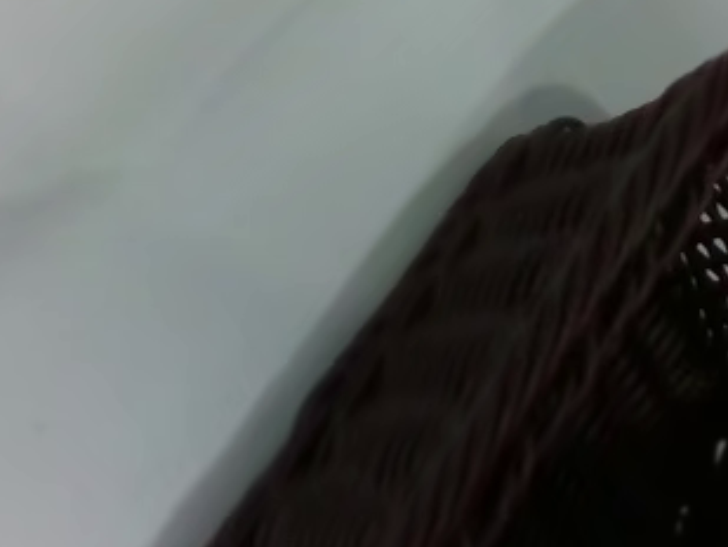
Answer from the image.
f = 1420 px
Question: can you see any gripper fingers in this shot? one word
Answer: No

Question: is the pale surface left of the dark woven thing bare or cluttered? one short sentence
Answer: It's bare, with just some faint marks and shadow on it.

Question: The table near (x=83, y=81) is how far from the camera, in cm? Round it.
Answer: about 28 centimeters

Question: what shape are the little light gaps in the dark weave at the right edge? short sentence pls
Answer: They're small elongated ovals, like slits.

